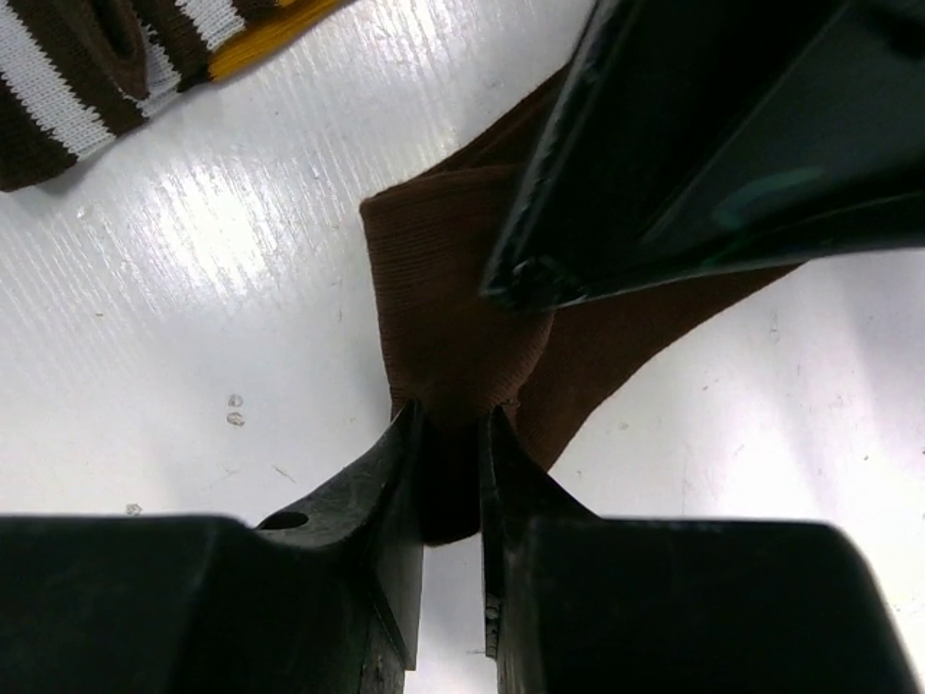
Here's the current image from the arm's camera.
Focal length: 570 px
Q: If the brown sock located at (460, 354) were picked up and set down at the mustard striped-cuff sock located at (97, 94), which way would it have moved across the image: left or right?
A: left
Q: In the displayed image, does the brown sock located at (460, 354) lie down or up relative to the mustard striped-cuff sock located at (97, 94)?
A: down
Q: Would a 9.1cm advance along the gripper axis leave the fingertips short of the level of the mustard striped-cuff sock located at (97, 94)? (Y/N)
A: N
